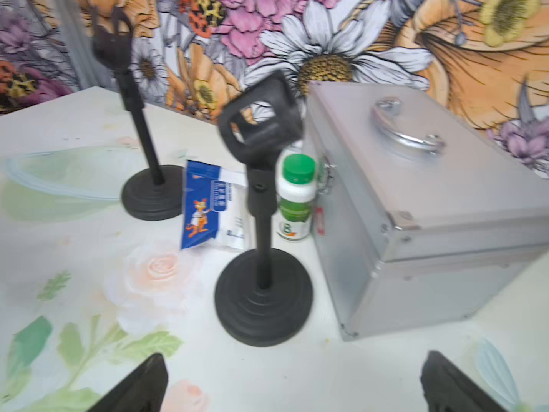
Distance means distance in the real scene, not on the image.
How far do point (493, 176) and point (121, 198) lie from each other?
0.449 m

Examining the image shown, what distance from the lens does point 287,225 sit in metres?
0.345

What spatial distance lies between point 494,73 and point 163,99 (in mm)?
688

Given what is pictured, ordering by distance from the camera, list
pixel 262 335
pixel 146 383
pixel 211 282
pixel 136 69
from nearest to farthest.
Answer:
pixel 146 383 → pixel 262 335 → pixel 211 282 → pixel 136 69

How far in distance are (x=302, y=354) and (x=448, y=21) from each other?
44.5 centimetres

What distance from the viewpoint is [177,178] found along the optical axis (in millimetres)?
419

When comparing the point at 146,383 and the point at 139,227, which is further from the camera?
the point at 139,227

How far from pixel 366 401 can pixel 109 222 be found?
0.379 metres

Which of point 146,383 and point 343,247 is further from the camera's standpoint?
point 343,247

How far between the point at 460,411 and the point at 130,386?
0.314 feet

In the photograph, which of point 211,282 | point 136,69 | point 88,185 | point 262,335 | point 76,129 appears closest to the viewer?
point 262,335

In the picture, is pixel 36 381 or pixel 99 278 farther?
pixel 99 278

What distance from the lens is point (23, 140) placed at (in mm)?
526

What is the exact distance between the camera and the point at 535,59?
33.0cm

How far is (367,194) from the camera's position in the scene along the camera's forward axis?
0.646 ft

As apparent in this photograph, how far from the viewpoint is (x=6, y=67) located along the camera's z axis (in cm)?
60.5

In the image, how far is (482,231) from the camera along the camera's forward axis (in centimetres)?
17.4

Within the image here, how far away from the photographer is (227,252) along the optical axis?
1.127 feet

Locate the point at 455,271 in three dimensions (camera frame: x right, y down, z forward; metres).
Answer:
(0.153, 0.052, 0.204)

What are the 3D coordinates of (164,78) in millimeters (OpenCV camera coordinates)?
(-259, -281, 650)

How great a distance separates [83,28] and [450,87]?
81.9 cm

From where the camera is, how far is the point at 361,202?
0.207 metres

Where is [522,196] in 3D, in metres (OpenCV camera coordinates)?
(0.188, -0.007, 0.181)
